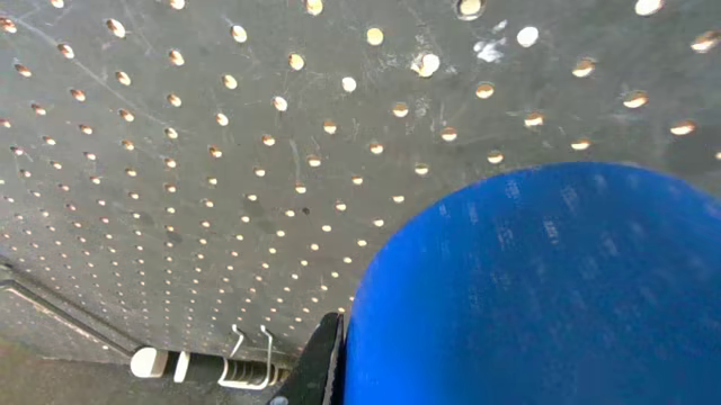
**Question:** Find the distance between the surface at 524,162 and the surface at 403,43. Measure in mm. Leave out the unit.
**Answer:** 57

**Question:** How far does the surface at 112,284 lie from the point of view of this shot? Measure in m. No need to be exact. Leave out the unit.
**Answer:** 0.27

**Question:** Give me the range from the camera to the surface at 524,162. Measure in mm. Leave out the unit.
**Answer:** 122

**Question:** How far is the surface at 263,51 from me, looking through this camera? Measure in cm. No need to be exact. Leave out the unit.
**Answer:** 11

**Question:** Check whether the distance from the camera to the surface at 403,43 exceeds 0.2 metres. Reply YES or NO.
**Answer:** NO

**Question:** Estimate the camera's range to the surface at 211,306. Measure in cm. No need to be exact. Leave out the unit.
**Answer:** 26

